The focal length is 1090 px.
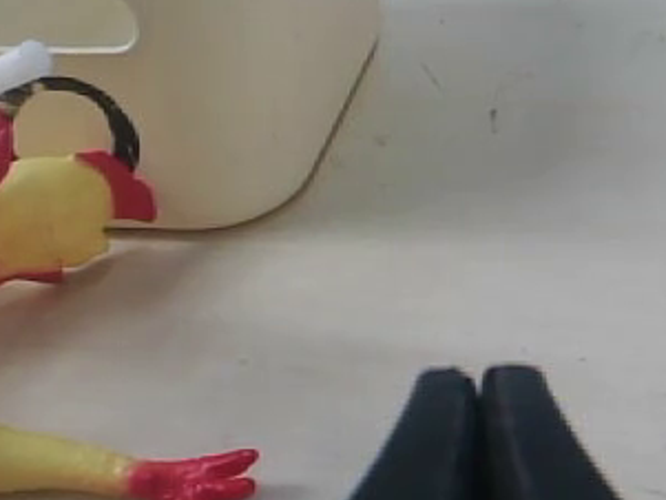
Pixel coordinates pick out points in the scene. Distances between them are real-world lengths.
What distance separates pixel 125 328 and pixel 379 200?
12.0 centimetres

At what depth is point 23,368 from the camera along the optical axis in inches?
16.67

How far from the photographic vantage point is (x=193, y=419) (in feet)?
1.276

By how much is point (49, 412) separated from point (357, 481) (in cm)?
11.6

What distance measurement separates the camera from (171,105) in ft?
1.414

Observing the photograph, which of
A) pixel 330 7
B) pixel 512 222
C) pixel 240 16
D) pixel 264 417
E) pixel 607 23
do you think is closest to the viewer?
pixel 264 417

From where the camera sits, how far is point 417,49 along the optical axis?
600 millimetres

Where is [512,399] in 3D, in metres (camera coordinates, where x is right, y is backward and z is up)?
(0.017, -0.107, -0.015)

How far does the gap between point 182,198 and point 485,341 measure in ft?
0.473

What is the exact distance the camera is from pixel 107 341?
0.428 metres

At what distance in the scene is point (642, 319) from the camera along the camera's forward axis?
0.395 m

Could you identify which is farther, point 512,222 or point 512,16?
point 512,16

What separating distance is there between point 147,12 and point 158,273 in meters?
0.111

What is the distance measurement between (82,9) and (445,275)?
170 millimetres

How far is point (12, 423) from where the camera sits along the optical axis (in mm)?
400

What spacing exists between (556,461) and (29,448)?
0.300 metres

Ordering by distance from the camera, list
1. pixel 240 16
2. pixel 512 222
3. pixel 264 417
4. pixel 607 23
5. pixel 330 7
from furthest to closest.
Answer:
pixel 607 23
pixel 330 7
pixel 512 222
pixel 240 16
pixel 264 417

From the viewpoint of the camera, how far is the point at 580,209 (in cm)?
45.6

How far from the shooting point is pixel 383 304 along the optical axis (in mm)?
423

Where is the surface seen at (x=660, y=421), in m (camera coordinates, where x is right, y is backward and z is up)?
(0.108, -0.355, -0.057)

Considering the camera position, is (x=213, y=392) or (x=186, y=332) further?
(x=186, y=332)

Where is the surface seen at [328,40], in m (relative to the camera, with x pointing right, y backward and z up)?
(-0.002, -0.496, 0.095)

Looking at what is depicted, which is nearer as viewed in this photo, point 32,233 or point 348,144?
point 32,233
